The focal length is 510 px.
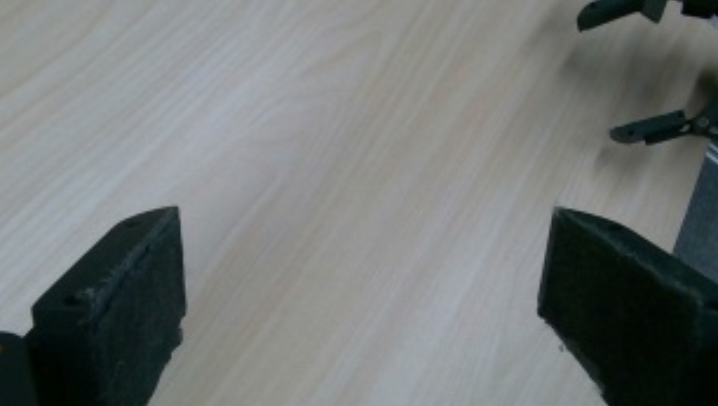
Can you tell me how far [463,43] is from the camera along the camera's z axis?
0.362 meters

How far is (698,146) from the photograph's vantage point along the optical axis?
391 millimetres

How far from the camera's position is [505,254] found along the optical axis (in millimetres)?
305

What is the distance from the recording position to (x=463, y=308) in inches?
11.19

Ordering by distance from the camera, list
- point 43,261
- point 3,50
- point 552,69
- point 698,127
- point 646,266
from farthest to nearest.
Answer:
point 552,69, point 698,127, point 3,50, point 43,261, point 646,266

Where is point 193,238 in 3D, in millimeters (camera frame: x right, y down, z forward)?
(-85, 18, 255)

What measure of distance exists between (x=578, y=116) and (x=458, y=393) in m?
0.214

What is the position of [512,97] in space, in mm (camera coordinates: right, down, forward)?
(104, -72, 355)

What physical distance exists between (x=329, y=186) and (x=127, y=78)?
129mm

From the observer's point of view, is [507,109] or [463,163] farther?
[507,109]

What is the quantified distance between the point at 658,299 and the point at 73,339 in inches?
3.05

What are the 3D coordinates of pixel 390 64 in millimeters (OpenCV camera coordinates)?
(20, -90, 335)

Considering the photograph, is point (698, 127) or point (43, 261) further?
point (698, 127)

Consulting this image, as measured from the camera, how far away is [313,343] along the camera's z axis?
0.253 metres

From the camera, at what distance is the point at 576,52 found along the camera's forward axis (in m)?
0.391

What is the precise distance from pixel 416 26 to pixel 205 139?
170 millimetres

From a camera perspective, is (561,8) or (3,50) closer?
(3,50)

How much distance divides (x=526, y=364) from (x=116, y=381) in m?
0.258

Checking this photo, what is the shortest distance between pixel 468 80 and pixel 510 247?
0.384 feet

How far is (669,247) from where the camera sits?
13.62 inches

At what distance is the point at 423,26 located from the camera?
1.170 ft

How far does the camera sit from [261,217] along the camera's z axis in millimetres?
270

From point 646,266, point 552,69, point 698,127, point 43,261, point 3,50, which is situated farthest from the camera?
point 552,69
